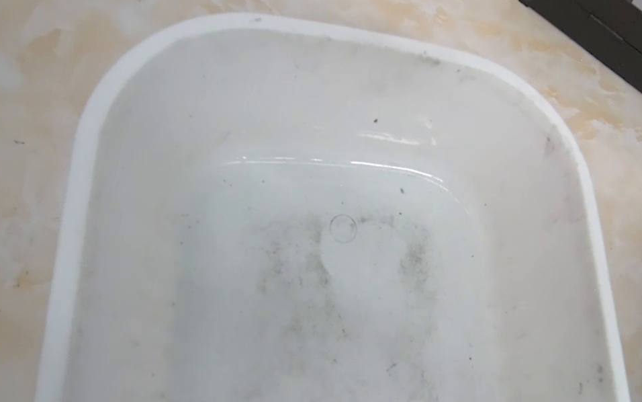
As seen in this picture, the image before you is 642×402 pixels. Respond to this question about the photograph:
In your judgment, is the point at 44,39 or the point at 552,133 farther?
the point at 44,39

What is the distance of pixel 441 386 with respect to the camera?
182 millimetres

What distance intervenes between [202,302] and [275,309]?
2.8 cm

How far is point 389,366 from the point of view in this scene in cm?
18.3

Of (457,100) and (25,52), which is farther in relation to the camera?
(25,52)

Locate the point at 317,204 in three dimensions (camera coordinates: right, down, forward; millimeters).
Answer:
(0, 2, 206)

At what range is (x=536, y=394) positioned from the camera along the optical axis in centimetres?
16.3

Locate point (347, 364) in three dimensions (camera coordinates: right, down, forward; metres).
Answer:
(0.012, 0.063, 0.182)

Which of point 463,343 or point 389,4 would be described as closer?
point 463,343

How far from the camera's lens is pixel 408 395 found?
0.179 m

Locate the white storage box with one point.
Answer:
(324, 23)

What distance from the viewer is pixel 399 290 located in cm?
19.6

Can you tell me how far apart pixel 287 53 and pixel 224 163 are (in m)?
0.061

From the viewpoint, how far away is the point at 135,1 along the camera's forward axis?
23.0 cm

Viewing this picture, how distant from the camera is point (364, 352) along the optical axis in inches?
7.24

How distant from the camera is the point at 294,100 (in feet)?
0.604

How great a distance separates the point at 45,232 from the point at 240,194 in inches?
2.74

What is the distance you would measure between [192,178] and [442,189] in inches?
4.39
